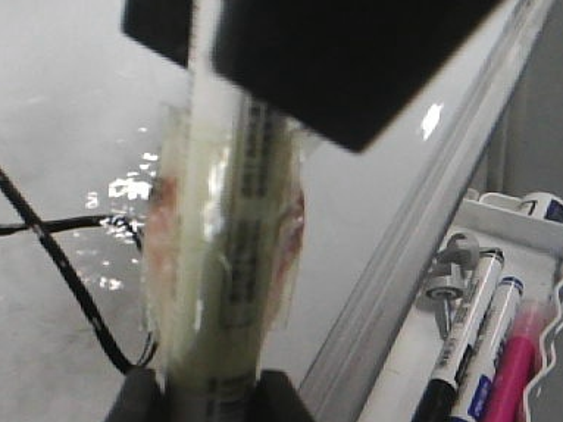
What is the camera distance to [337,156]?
0.902 feet

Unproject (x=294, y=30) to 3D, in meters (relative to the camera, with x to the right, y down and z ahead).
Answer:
(0.001, -0.019, 0.078)

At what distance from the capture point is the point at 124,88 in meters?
0.22

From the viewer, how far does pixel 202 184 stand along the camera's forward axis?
4.13 inches

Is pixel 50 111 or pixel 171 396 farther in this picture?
pixel 50 111

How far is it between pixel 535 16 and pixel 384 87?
36.3 centimetres

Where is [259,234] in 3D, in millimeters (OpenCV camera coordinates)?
(-3, 3, 108)

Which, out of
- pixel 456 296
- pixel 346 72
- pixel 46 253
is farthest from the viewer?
pixel 456 296

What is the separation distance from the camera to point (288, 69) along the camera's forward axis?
0.268 ft

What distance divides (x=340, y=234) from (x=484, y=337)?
0.703 feet

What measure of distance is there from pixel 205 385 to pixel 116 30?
15.0 centimetres

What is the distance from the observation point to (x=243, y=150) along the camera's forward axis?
102 mm

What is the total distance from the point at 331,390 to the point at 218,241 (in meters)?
0.13

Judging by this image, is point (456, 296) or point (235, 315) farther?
point (456, 296)

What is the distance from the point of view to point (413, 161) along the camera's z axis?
304 mm

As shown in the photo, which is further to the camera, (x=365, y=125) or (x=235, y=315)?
(x=235, y=315)

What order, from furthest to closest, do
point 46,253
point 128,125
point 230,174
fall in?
1. point 128,125
2. point 46,253
3. point 230,174

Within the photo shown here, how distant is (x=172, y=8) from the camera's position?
0.379 feet

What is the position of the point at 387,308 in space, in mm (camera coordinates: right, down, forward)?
(36, 33, 254)

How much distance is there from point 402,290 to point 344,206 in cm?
3.6

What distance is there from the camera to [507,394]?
1.337 ft

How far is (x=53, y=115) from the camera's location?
202 mm

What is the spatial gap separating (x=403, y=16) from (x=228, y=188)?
36 millimetres
